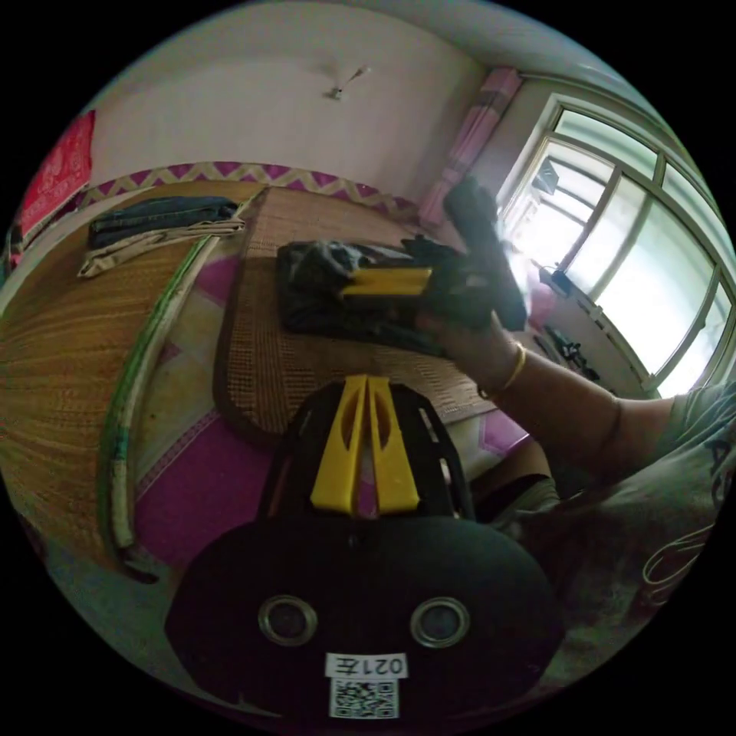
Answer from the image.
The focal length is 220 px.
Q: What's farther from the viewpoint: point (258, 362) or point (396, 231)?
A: point (396, 231)
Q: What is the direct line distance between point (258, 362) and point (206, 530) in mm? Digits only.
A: 183
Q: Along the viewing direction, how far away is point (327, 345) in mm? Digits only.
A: 293
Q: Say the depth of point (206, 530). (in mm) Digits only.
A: 117
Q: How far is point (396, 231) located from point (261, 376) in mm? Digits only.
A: 1320
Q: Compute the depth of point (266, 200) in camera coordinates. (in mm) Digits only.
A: 796
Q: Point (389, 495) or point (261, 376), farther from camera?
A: point (261, 376)
